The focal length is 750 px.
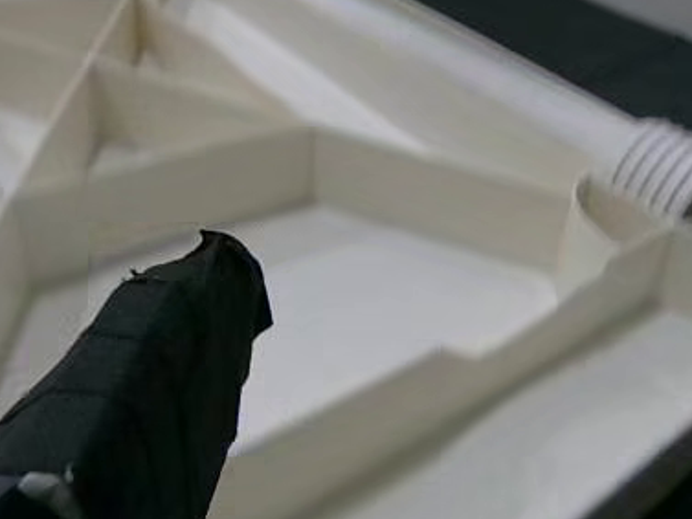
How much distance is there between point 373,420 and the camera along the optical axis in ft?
0.575

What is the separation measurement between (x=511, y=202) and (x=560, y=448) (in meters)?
0.101

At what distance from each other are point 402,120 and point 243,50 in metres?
0.101

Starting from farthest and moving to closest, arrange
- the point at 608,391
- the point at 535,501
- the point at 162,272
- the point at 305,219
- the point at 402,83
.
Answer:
the point at 402,83, the point at 305,219, the point at 608,391, the point at 535,501, the point at 162,272

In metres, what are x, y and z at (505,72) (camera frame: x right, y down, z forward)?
(0.069, -0.082, 0.313)

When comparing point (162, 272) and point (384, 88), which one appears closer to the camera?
point (162, 272)

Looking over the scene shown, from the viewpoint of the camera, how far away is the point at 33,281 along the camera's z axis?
233mm

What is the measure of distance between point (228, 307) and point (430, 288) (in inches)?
6.46

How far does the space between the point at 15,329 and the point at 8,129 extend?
0.110 m

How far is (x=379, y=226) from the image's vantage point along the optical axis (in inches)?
10.97

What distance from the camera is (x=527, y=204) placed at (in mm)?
257

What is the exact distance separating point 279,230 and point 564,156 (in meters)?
0.111

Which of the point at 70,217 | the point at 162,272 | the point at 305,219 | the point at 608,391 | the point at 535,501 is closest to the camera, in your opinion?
the point at 162,272

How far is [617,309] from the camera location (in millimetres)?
230

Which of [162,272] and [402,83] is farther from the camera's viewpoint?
[402,83]

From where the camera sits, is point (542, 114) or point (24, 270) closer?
point (24, 270)

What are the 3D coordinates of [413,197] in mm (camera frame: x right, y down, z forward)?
(25, -23, 273)

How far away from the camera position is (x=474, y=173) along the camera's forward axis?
26.1 centimetres

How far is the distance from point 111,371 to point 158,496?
0.013 metres

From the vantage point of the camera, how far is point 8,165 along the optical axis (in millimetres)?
276

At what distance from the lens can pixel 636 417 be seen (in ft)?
0.642

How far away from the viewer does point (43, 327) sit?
0.225 metres

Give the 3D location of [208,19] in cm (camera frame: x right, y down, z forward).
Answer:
(-7.4, -13.0, 40.4)
